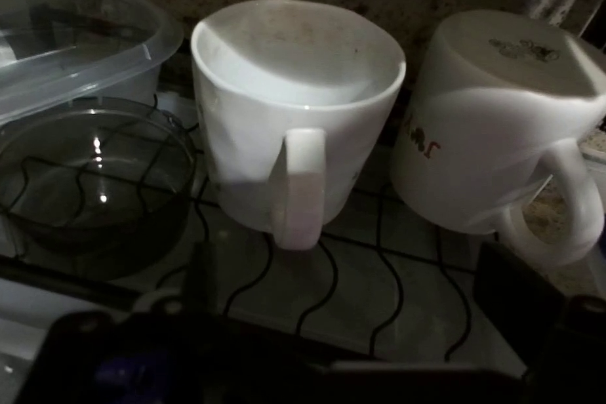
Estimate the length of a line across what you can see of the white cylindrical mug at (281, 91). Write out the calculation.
Physical size ≈ 12.4 cm
Edges: (223, 209), (325, 5)
Size in the image = sqrt((325 - 223)^2 + (209 - 5)^2) = 228 px
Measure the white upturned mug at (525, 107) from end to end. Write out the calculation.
Physical size ≈ 12.4 cm
Edges: (482, 233), (553, 27)
Size in the image = sqrt((553 - 482)^2 + (233 - 27)^2) = 218 px
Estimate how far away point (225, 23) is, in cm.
25.7
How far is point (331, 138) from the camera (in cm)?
20.6
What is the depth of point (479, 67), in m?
0.24
